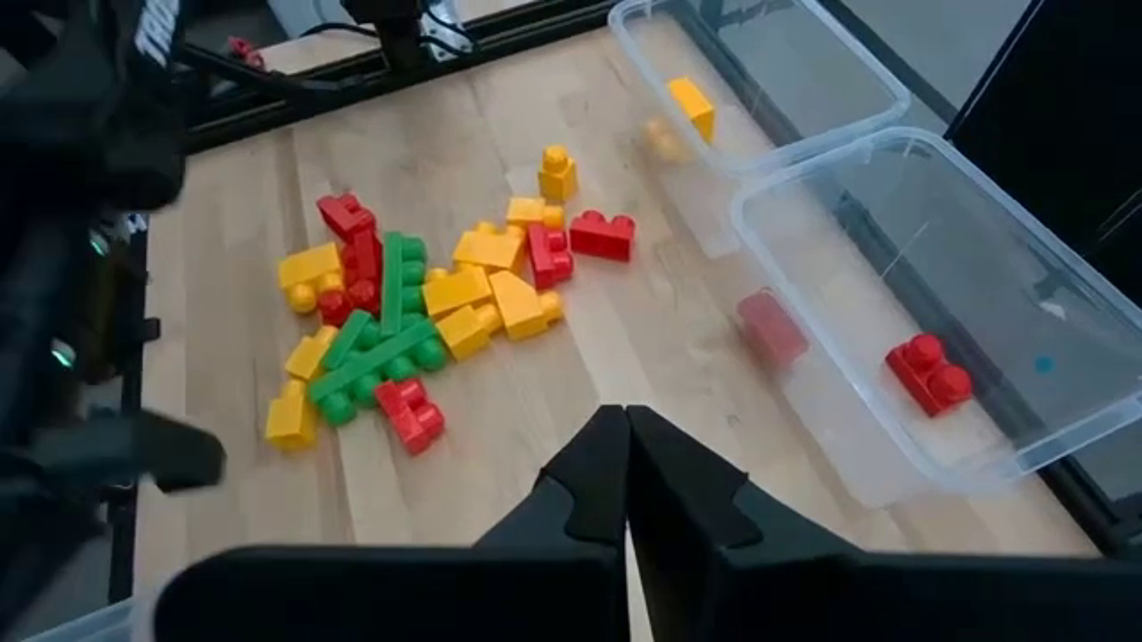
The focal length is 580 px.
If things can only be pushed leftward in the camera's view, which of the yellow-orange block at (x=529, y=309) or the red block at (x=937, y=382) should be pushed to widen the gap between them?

the yellow-orange block

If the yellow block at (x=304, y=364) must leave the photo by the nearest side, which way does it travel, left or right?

left

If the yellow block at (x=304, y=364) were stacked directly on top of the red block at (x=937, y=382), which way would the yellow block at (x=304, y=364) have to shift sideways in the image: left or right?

right

